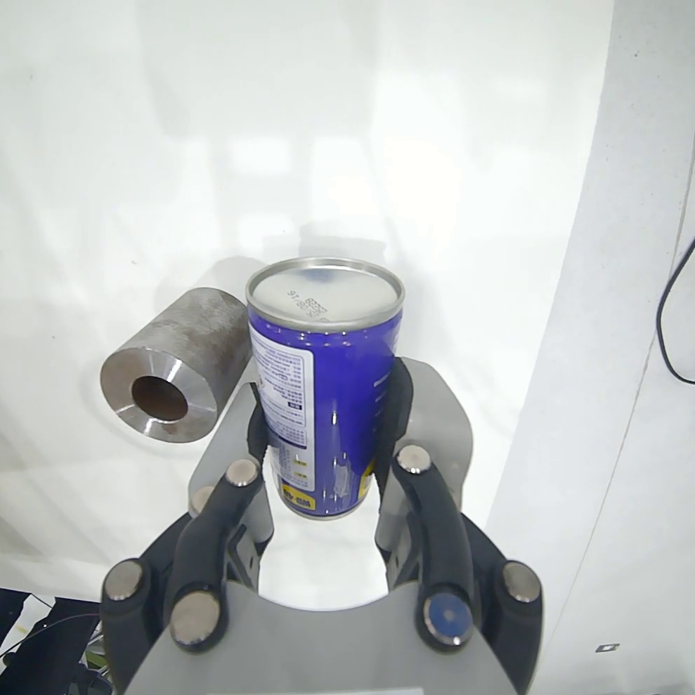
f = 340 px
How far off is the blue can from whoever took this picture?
~3.3 inches

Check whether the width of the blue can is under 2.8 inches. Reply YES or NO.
YES

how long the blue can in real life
~3.5 inches

